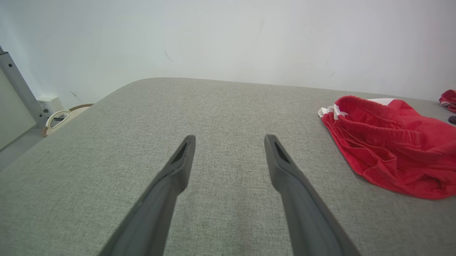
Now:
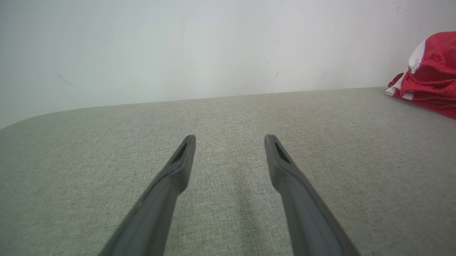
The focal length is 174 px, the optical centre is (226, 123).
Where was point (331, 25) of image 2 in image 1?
[396, 35]
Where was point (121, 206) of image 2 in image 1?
[227, 126]
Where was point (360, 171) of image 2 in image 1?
hidden
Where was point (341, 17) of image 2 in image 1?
[408, 28]
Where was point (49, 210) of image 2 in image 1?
[190, 122]
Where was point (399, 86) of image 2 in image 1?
[448, 100]
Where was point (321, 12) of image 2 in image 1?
[388, 22]
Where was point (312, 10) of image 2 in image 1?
[379, 19]
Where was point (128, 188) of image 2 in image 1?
[229, 120]
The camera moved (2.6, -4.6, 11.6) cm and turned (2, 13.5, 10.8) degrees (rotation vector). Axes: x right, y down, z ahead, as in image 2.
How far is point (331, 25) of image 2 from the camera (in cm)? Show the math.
Same point in image 1: (396, 35)
Lens distortion: too large to triangulate
Depth ≈ 46.8 cm
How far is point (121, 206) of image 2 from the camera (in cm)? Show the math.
Same point in image 1: (227, 126)
Lens distortion: small
Corrected for the turn = (227, 126) rotated by (-2, -13.5, -10.8) degrees = (187, 136)
Shift in y = 136 - 206 = -70 px
Pixels from centre = 136 - 123 = 13 px
Depth = (focal length * move down - pixels from centre * move ahead) / shift = (174 * (-4.6) - 13 * 11.6) / (-70) = (-800.4 - 150.8) / (-70) = -951.2 / (-70) = 13.6 cm
